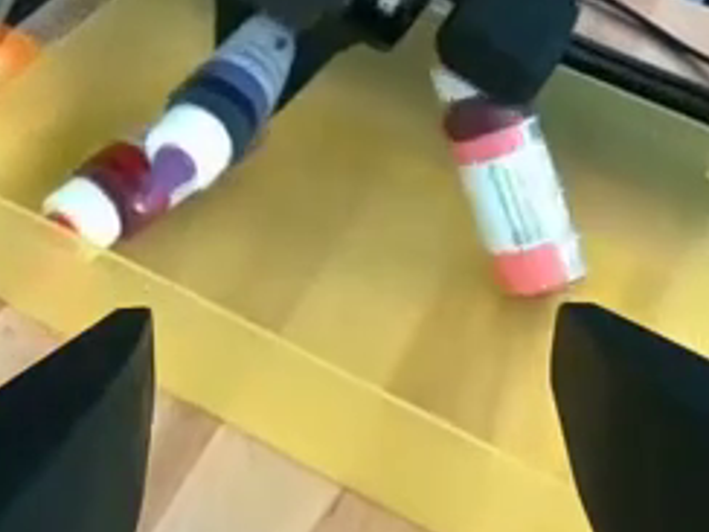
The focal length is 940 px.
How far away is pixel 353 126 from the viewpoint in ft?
1.433

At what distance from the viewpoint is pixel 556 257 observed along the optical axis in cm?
36.3

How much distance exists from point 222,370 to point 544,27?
0.155 metres

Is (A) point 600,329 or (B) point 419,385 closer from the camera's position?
(A) point 600,329

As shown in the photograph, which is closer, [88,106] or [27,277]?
[27,277]

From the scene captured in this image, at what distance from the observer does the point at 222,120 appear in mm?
346

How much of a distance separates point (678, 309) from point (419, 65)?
146 millimetres

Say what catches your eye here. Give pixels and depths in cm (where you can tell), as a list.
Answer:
- red-capped bottle [103,187]: 33.3 cm
- yellow bin [321,364]
- red-labelled bottle [509,187]: 35.4 cm

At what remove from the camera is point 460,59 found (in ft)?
1.011

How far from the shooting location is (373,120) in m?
0.437

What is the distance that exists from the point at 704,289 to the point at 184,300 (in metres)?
0.193

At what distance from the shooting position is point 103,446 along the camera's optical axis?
8.4 cm

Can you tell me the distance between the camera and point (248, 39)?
0.355 metres

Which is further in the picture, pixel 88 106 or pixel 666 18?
pixel 666 18

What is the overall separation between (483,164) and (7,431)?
29.2 cm

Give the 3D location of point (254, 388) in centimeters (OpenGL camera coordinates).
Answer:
(-3.2, -3.8, -30.0)

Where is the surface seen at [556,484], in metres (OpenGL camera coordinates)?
(0.054, -0.058, -0.264)

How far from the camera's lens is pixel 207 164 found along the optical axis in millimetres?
349
